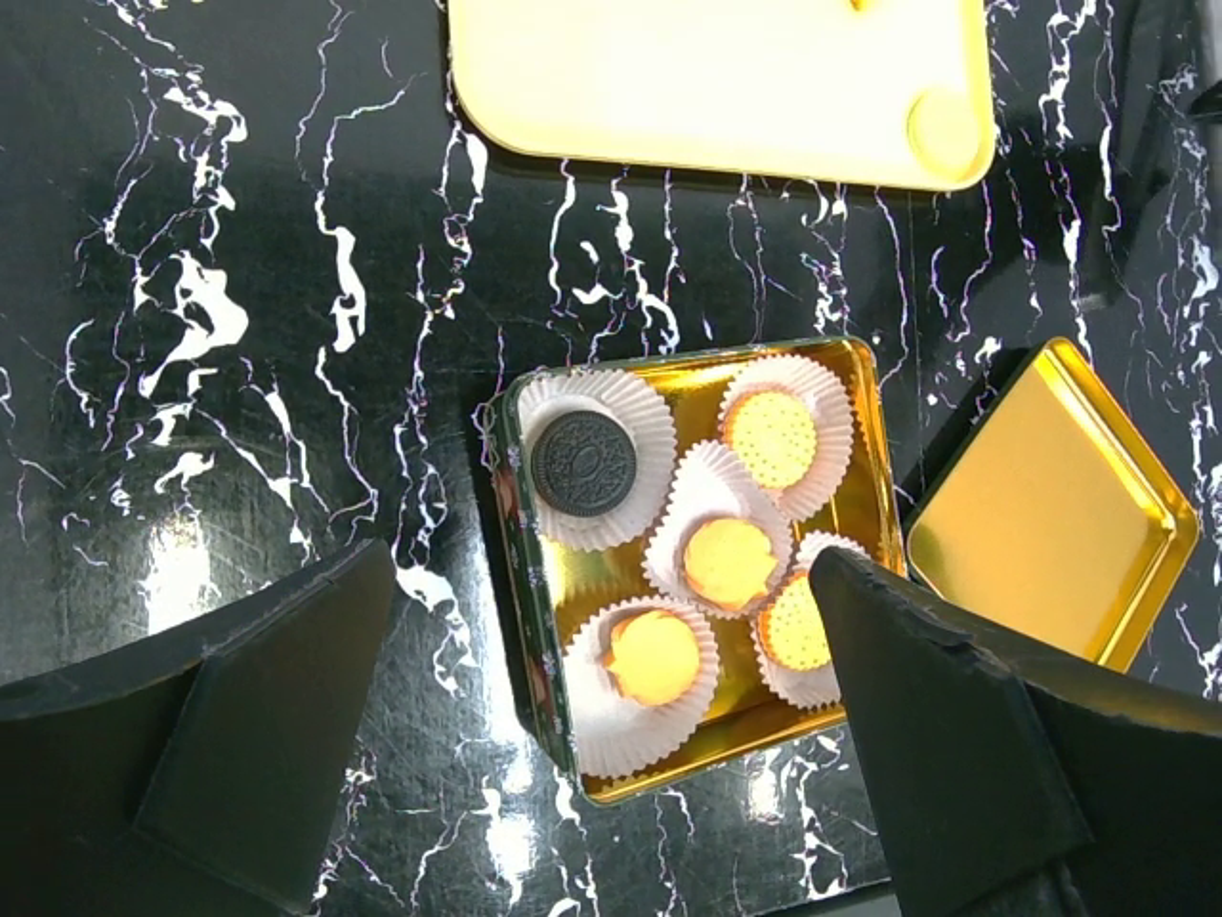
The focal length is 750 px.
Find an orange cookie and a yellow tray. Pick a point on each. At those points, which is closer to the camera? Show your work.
Orange cookie: at (770, 425), depth ≈ 35.8 cm
Yellow tray: at (1058, 530), depth ≈ 44.4 cm
Depths: 35.8 < 44.4
Closer to the camera: orange cookie
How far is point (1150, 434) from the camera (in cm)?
47.6
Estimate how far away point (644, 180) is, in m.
0.36
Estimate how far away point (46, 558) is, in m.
0.27
